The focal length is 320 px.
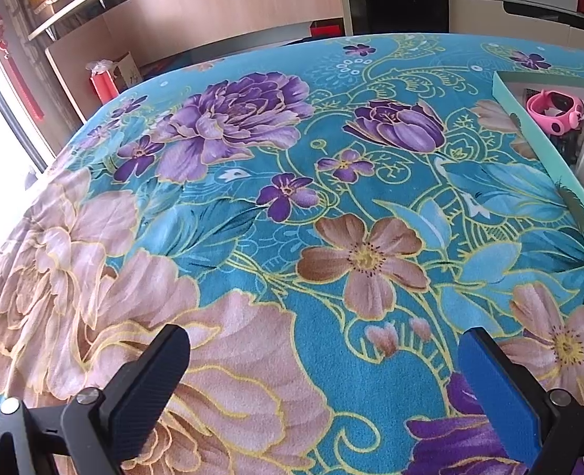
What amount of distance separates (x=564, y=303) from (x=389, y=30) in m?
1.32

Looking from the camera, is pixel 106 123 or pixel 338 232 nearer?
pixel 338 232

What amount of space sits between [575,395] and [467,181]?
0.16 m

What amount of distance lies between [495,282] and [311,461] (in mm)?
136

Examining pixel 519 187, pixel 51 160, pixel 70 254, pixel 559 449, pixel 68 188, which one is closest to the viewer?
pixel 559 449

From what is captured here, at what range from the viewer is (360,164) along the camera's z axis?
0.24m

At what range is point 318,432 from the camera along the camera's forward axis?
13.3 centimetres

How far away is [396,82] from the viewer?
315 mm

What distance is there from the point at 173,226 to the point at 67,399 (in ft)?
0.52

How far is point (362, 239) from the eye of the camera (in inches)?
7.78

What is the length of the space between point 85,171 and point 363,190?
31.8 centimetres

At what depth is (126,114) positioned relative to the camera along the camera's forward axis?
1.409ft

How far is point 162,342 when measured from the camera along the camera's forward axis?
0.317ft

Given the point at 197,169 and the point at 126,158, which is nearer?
the point at 197,169

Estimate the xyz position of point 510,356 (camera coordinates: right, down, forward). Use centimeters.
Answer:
(10.9, 6.1, 12.7)

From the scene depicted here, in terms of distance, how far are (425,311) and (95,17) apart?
1862 mm

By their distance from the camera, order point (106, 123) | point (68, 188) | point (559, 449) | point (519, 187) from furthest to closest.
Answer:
point (106, 123) > point (68, 188) > point (519, 187) > point (559, 449)

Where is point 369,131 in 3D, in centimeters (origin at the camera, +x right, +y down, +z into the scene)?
(6.7, -9.4, 26.9)

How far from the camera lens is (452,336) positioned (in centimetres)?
14.4

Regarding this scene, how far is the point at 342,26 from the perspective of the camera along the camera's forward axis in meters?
1.25

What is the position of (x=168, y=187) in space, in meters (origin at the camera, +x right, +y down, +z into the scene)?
(-0.114, -0.045, 0.279)

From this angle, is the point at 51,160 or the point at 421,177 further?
the point at 51,160

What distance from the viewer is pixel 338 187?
0.23 m
